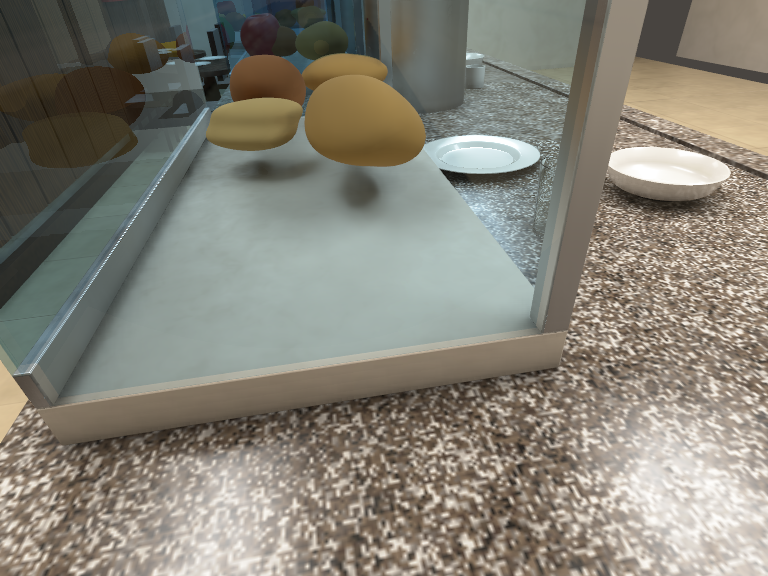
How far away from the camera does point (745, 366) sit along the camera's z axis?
17.76 inches

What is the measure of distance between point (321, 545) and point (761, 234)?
74.6 cm

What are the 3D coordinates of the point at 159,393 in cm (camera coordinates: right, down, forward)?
(-19.6, 9.2, 39.1)

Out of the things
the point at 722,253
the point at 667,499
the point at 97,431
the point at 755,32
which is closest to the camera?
the point at 667,499

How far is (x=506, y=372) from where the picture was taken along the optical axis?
1.479ft

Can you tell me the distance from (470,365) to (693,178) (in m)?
0.664

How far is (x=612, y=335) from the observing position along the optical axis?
1.633 ft

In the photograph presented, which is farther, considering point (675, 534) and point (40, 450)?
point (40, 450)

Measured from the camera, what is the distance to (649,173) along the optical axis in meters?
0.849

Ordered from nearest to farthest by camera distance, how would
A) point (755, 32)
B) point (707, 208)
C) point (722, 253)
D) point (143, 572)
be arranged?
point (143, 572) → point (722, 253) → point (707, 208) → point (755, 32)

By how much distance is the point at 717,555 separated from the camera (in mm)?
308

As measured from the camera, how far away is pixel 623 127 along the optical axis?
1143mm

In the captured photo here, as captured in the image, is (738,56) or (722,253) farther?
(738,56)

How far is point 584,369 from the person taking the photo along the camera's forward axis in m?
0.457

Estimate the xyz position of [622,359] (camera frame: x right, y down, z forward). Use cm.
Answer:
(24.8, 7.4, 46.7)

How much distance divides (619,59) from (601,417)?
294 millimetres

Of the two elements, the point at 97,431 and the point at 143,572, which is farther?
the point at 97,431

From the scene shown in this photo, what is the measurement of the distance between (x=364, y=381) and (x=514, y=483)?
155 millimetres

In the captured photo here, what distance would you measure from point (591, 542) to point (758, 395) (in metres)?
0.241

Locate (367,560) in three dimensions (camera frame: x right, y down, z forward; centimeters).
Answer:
(-1.2, 19.2, 31.6)

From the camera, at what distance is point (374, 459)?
1.253 ft

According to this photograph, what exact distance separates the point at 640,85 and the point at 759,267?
668.3 centimetres

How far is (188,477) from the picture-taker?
0.375 metres
